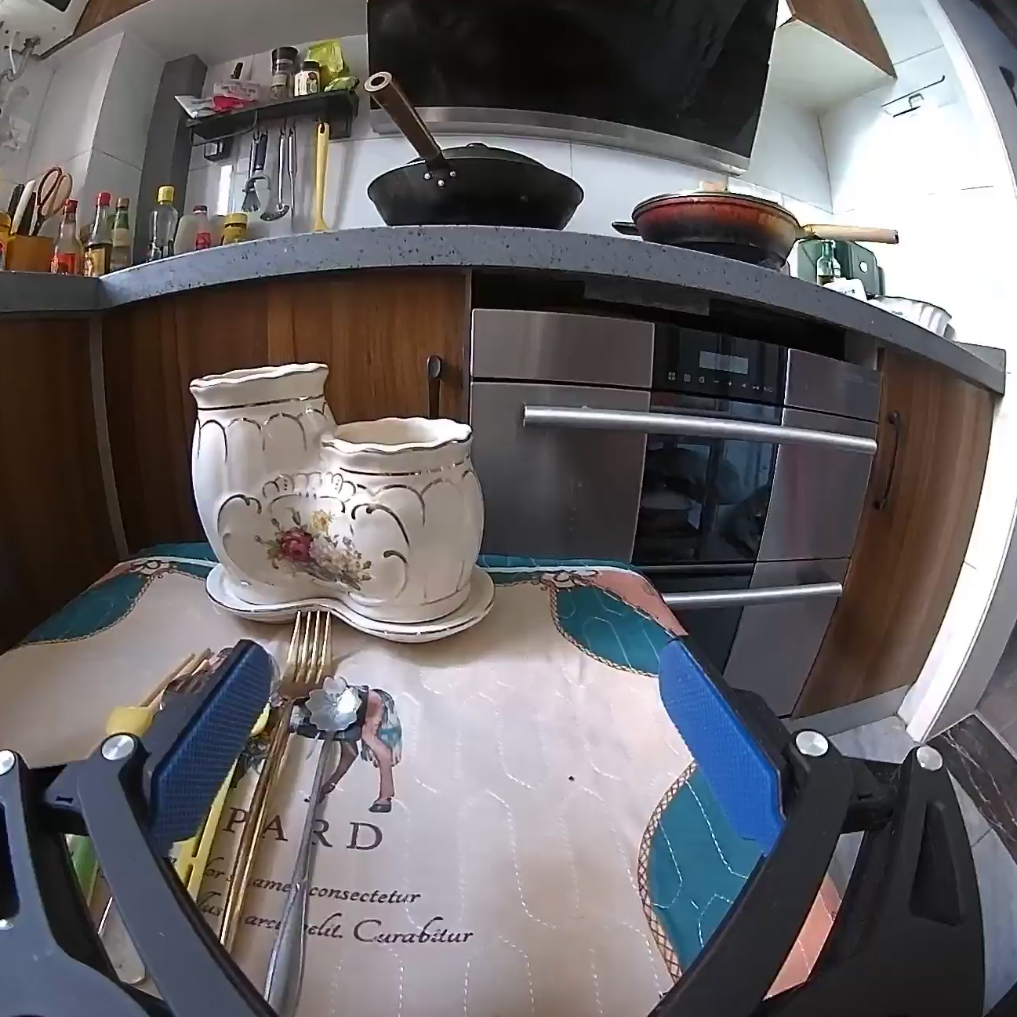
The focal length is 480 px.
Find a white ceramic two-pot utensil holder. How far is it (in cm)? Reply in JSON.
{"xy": [333, 508], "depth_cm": 23.4}
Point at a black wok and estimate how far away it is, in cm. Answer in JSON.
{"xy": [474, 194], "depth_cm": 58.2}
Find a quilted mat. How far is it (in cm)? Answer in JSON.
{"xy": [529, 782], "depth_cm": 17.1}
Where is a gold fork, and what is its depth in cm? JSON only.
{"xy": [302, 665], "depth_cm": 24.3}
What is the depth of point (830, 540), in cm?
54.4
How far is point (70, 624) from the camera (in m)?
0.24
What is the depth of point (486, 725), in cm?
20.5
